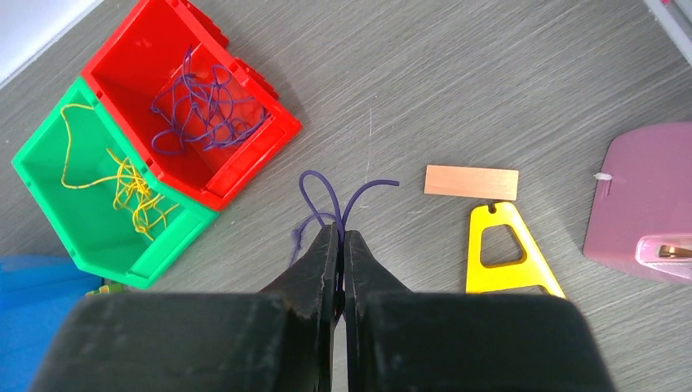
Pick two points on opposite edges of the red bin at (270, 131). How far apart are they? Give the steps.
True span ~ 18.5 cm
Opposite edges: (118, 27), (253, 175)
Span in pixels = sqrt((253 - 118)**2 + (175 - 27)**2) = 200 px
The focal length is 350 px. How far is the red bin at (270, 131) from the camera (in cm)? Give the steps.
Distance from the camera = focal length * true span / span in pixels = 350 * 18.5 / 200 = 32.4 cm
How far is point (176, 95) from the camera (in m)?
0.390
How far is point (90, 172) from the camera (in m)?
0.406
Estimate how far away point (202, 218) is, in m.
0.342
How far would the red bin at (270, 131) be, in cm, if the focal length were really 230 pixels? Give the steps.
Distance from the camera = focal length * true span / span in pixels = 230 * 18.5 / 200 = 21.3 cm
